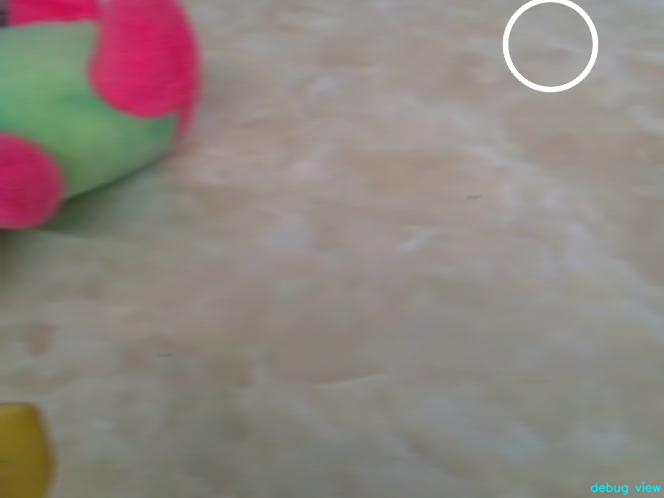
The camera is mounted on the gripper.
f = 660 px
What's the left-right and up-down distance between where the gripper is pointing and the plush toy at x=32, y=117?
left: 4.4 inches, up: 0.2 inches

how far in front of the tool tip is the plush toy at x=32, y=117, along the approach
5.3 inches

